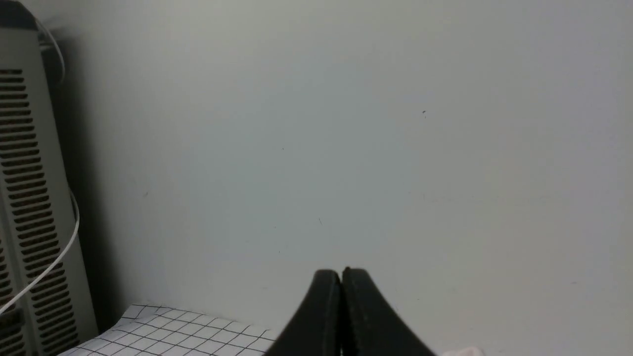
Q1. Quick one: depth of the spot at 309,333? [cm] Tell me briefly.
A1. The distance from the camera to the spot at 309,333 is 8.4 centimetres.

Q2. Guess how far the spot at 313,316 is from the lens. [cm] Tell me briefly.
A2. From where the picture was taken, the spot at 313,316 is about 9.2 centimetres away.

Q3. Please report the distance between the lens and the spot at 313,317. [cm] Tell me briefly.
A3. The spot at 313,317 sits 9.1 centimetres from the camera.

Q4. How far does the spot at 313,316 sit from the spot at 313,317? [cm] Tell me briefly.
A4. The distance from the spot at 313,317 to the spot at 313,316 is 0.1 centimetres.

